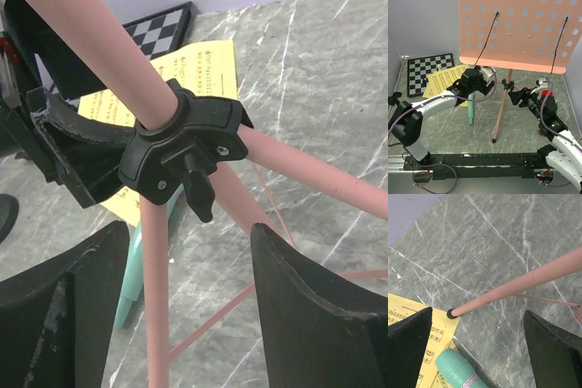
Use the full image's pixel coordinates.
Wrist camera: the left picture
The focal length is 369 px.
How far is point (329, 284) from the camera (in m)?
0.083
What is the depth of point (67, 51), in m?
0.275
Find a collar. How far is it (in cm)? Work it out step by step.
Position in the image: (183, 146)
Edges: (164, 203), (209, 97)
Size in the image = √((209 − 164)² + (203 − 97)²) = 115 px
Real size ≈ 5.1 cm
Depth = focal length × real size / size in the image = 369 × 5.1 / 115 = 16.4 cm
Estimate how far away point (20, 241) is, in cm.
59.6
